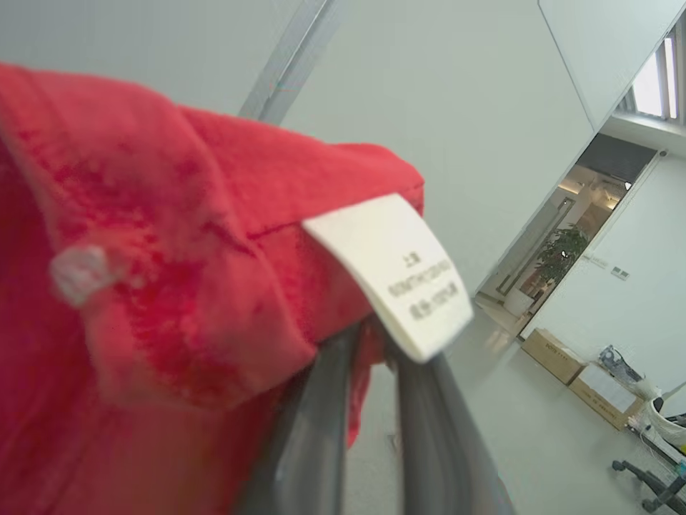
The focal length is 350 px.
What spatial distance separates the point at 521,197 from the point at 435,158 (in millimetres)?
444

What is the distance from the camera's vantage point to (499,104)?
84.3 centimetres

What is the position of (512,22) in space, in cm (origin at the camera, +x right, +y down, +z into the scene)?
(37.3, -51.8, 72.1)

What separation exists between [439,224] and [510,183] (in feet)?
0.93

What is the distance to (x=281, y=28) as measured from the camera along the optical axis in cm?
54.7

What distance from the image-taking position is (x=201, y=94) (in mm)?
541

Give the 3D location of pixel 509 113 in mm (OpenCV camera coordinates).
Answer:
(436, -378, 876)

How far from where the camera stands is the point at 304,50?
0.57 m

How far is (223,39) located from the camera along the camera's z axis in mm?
517

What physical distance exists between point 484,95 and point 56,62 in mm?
809

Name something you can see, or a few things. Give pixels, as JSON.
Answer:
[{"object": "red cloth", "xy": [118, 286]}]

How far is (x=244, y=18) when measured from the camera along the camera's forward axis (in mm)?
516

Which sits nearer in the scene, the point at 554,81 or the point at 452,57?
the point at 452,57

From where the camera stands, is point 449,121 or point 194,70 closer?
point 194,70

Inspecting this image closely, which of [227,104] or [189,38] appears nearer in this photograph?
[189,38]

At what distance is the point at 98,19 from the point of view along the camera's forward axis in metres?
0.44

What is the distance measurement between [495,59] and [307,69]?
18.18 inches

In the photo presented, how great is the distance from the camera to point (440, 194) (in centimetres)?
92.7
